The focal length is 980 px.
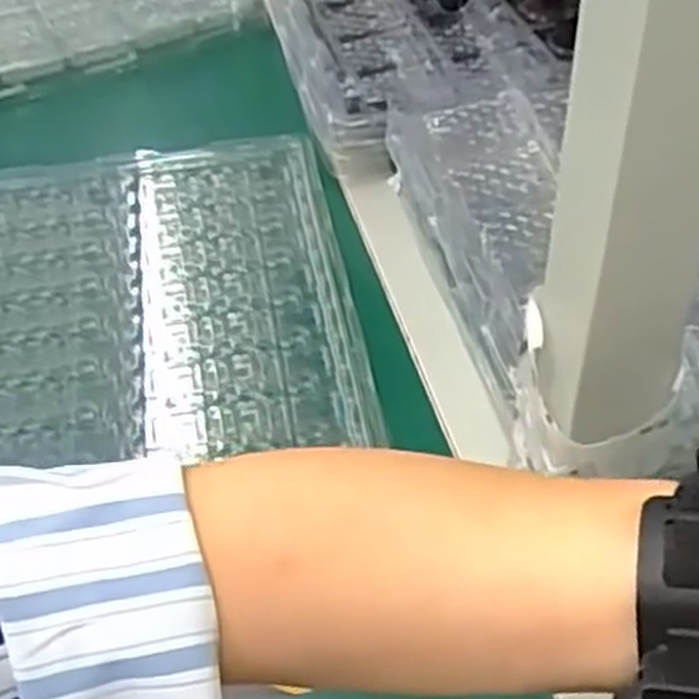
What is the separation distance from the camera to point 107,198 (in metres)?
0.698

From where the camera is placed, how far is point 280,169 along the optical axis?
2.311ft

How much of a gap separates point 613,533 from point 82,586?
13.6cm

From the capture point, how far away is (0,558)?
0.252 meters

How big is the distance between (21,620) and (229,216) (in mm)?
453

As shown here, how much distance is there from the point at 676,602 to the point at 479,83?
1.619ft

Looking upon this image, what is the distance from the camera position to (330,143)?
689 mm

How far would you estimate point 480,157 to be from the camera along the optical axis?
0.603 meters

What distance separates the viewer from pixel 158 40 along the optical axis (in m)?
0.855

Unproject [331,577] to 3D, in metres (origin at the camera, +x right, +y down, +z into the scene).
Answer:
(-0.005, 0.060, 0.254)

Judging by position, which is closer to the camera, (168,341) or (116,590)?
(116,590)

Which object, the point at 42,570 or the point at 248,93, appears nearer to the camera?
the point at 42,570

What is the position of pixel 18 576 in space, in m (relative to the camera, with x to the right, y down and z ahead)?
(-0.084, 0.058, 0.250)

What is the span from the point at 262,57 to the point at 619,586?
70.4 centimetres

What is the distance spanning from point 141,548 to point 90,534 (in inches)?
0.54

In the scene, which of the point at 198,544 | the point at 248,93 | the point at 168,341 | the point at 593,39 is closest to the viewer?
the point at 198,544

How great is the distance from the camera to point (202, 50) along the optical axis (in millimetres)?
854

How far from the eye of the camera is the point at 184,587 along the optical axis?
10.19 inches

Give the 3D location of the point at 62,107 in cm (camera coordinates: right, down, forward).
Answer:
(-23.8, -20.1, 83.2)

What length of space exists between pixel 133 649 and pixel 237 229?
1.436 feet

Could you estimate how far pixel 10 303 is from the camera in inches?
24.34

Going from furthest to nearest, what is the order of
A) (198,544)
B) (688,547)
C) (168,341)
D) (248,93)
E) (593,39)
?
(248,93) → (168,341) → (593,39) → (198,544) → (688,547)

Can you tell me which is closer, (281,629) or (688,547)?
(688,547)
